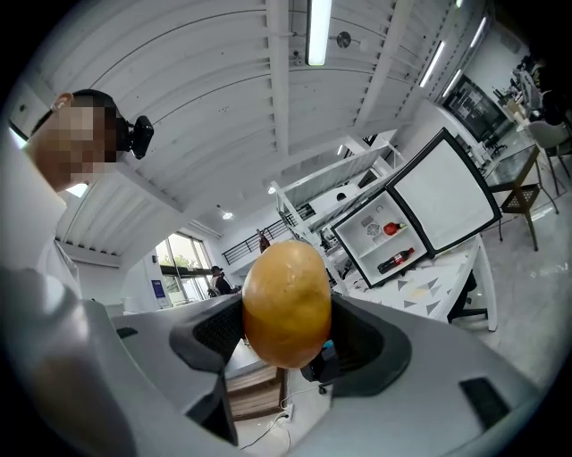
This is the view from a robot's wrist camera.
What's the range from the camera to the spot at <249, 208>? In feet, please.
That's 21.9 feet.
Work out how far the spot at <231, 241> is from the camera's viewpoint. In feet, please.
Roughly 22.9 feet.
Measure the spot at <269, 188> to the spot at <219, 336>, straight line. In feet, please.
approx 20.9 feet
